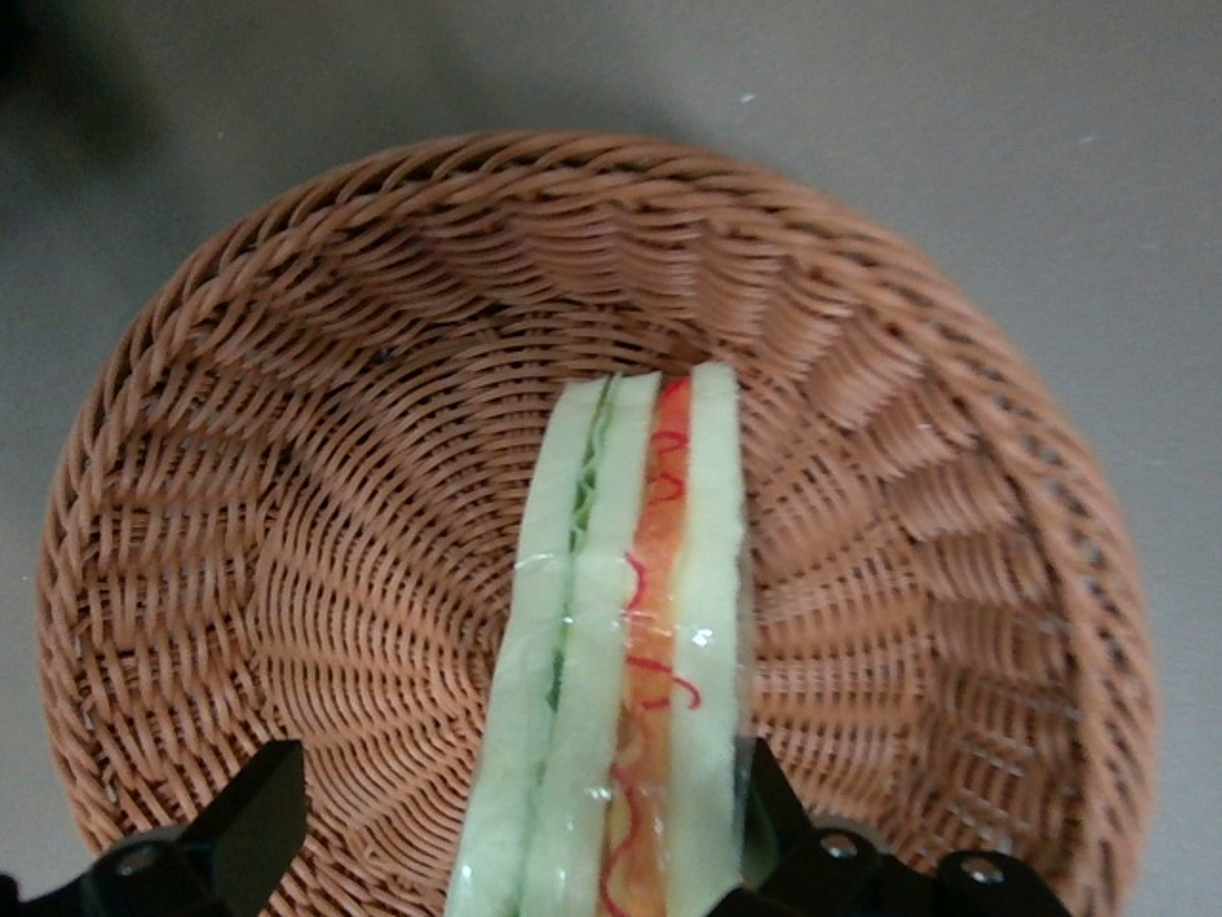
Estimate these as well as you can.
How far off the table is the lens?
~22.9 centimetres
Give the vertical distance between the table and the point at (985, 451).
~4.3 centimetres
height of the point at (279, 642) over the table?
~1.7 centimetres
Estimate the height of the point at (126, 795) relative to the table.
~5.4 centimetres
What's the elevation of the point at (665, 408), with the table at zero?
~3.9 centimetres
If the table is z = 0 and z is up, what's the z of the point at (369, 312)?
~3.1 centimetres
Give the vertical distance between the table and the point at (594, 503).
~5.8 centimetres
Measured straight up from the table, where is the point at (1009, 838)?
~4.1 centimetres
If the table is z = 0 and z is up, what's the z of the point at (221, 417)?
~3.6 centimetres
